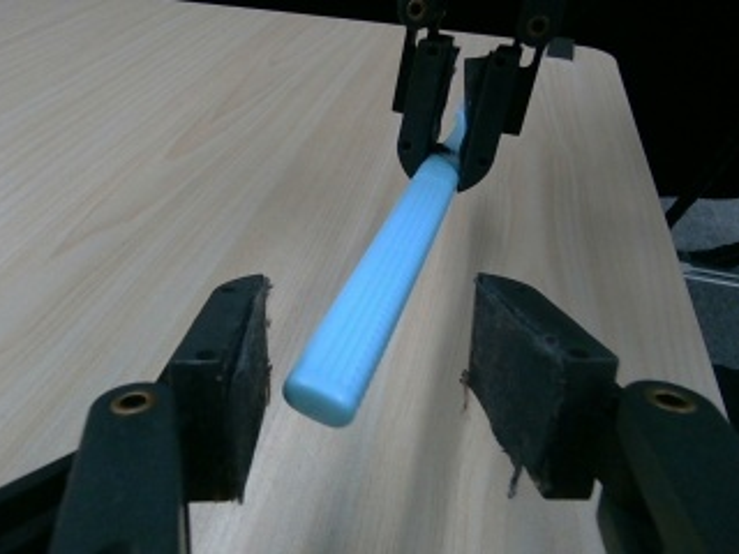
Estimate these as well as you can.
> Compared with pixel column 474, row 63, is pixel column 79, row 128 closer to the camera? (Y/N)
N
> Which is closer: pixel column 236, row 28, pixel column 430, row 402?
Pixel column 430, row 402
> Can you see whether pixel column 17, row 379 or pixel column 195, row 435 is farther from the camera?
Pixel column 17, row 379
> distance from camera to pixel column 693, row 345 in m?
0.196 meters
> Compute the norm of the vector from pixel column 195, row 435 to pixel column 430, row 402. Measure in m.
0.109 meters
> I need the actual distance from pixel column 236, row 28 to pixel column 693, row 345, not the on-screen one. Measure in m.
0.411 meters
